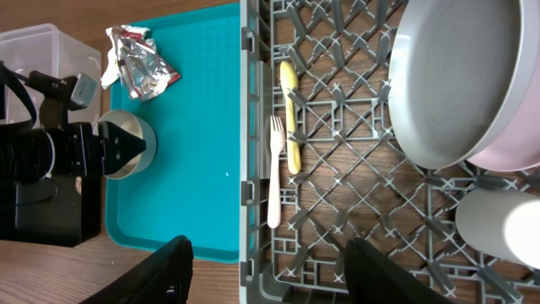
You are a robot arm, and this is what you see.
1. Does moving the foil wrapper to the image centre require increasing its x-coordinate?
yes
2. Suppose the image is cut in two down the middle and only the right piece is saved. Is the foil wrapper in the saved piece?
no
